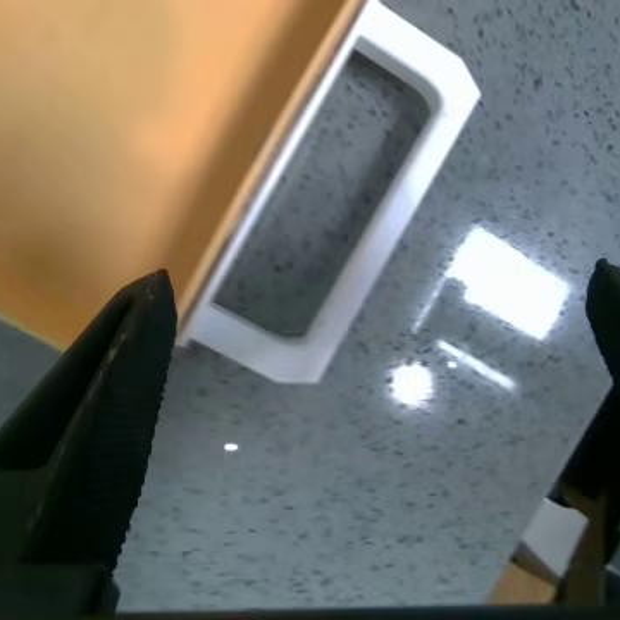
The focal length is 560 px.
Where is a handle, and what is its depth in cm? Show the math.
Location: (291, 360)
Endpoints: (243, 364), (428, 39)
Apparent size = √((428 − 243)² + (364 − 39)²) = 374 px
Actual size ≈ 14.4 cm
Distance = focal length × actual size ÷ apparent size = 560 × 14.4 ÷ 374 = 21.6 cm
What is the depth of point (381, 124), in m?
0.247
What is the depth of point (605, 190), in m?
0.261
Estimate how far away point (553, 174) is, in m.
0.258
